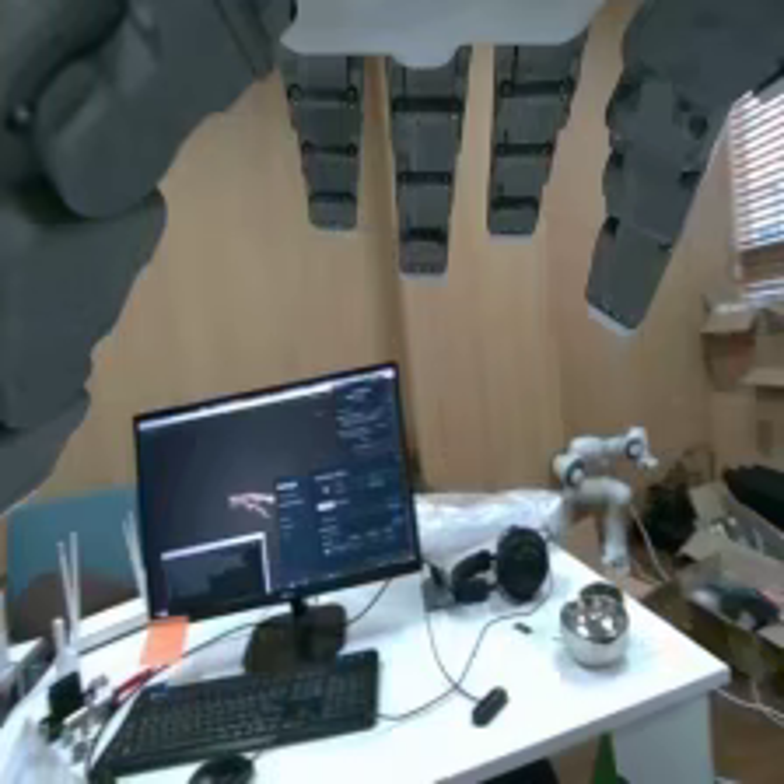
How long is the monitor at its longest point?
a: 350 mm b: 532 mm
b: 532 mm

